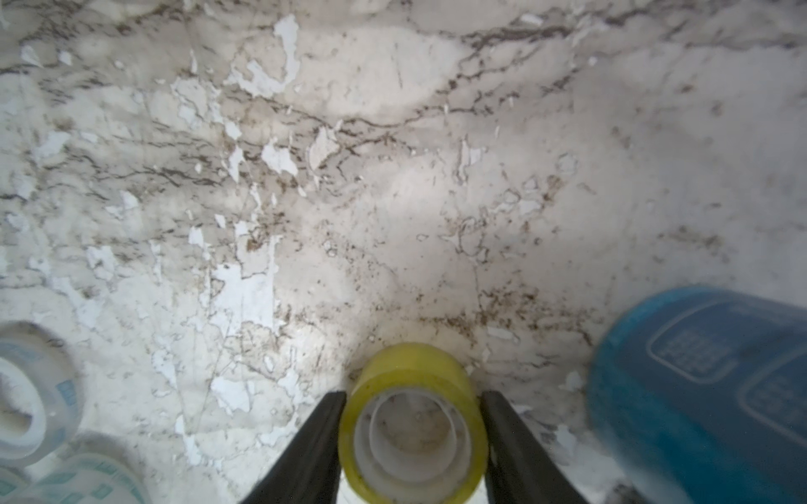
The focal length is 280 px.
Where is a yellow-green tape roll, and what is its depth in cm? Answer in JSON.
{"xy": [413, 438], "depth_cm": 10.0}
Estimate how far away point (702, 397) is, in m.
0.065
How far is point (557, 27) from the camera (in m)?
0.083
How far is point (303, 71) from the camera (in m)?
0.090
